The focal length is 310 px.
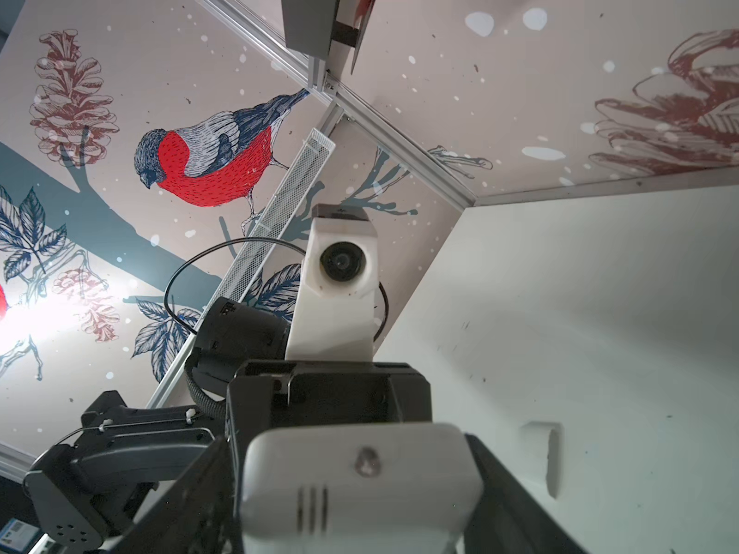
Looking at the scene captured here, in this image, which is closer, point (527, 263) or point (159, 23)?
point (527, 263)

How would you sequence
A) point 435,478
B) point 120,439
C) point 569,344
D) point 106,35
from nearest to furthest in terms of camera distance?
point 435,478
point 120,439
point 569,344
point 106,35

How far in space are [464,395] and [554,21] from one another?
1.299 ft

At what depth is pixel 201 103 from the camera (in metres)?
0.627

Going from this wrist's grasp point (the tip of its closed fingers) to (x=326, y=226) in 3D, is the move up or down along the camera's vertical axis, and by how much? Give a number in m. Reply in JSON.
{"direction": "up", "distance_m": 0.071}

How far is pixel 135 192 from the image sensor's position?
628 millimetres

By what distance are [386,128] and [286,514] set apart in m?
0.717

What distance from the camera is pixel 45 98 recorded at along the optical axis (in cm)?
56.7

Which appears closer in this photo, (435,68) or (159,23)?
(435,68)

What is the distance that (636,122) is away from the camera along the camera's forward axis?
0.348 m

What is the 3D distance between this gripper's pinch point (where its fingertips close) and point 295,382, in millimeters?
64

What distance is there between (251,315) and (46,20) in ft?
2.583

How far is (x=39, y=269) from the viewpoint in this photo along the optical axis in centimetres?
61.3

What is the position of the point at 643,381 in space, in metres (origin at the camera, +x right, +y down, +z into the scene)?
(0.219, 0.079, 0.269)

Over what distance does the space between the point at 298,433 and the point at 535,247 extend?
0.465m

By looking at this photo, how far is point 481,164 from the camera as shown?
1.993 feet

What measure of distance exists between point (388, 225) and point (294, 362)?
606 mm

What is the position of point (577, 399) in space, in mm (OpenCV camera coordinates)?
(190, 105, 305)

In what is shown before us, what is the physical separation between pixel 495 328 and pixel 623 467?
20.2 cm

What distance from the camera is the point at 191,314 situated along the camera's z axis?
27.20 inches

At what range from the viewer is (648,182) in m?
0.377

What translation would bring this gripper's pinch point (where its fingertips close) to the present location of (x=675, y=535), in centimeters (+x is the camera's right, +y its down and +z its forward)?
(20.0, 10.3, 11.8)

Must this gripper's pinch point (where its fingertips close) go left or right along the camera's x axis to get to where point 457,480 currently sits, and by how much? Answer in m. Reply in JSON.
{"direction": "right", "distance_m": 0.027}

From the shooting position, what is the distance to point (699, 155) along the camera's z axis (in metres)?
0.336

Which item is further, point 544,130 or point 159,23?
point 159,23

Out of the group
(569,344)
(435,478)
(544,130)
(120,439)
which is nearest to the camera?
(435,478)

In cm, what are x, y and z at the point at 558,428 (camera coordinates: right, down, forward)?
(17.4, 13.2, 30.6)
